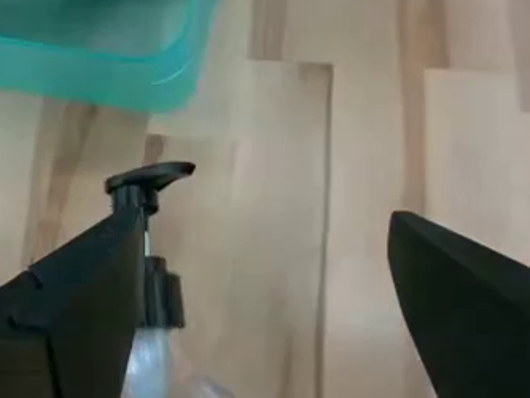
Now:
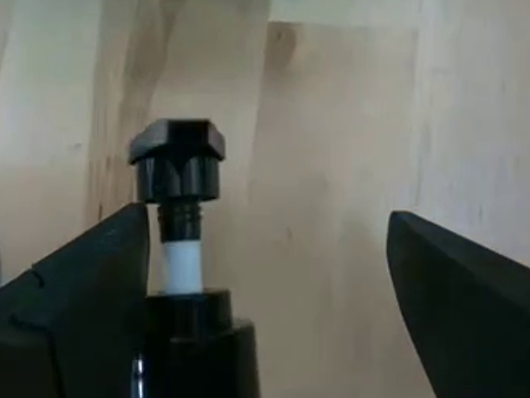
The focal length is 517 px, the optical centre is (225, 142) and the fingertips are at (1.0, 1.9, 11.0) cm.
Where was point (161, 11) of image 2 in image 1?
[78, 126]
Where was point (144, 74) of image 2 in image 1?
[65, 167]
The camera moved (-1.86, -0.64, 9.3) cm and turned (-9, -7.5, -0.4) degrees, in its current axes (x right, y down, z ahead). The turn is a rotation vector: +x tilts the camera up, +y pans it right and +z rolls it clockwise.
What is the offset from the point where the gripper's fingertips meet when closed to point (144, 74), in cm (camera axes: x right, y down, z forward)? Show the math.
In image 1: (65, 167)
Lens distortion: small, but the parallax is too slight for a reliable depth
Depth ≈ 16.4 cm
Right of the camera = (x − centre x) × depth ÷ focal length = (144 − 225) × 16.4 ÷ 517 = -2.6 cm
Down from the camera = (y − centre y) × depth ÷ focal length = (74 − 142) × 16.4 ÷ 517 = -2.2 cm
From the fingertips = (right, down, depth) − fingertips = (-2.6, -2.2, 16.4) − (1.0, 1.9, 11.0) = (-3.6, -4.1, 5.4) cm
Between the fingers? no
